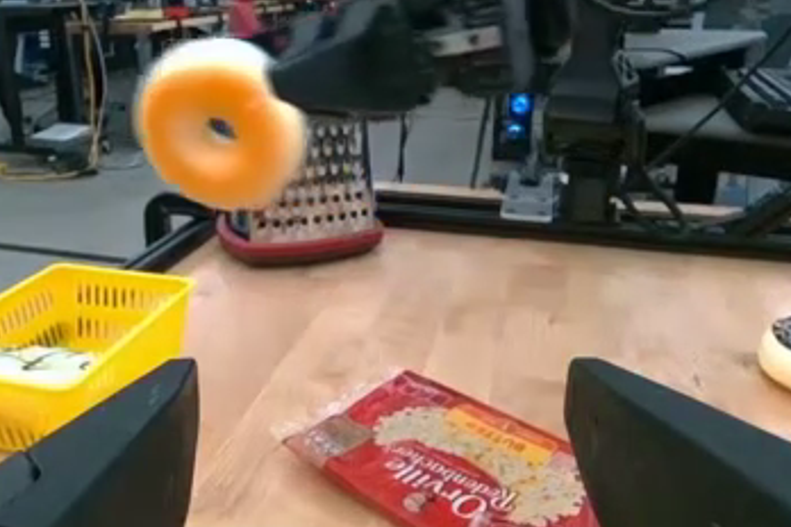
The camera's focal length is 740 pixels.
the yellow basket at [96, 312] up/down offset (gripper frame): Down 6 inches.
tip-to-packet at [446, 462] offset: Right 2 inches; down 7 inches; forward 9 inches.
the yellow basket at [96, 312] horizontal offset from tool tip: Left 6 inches.
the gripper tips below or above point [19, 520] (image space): Above.
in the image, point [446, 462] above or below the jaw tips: Below.
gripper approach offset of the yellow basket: 15 inches.
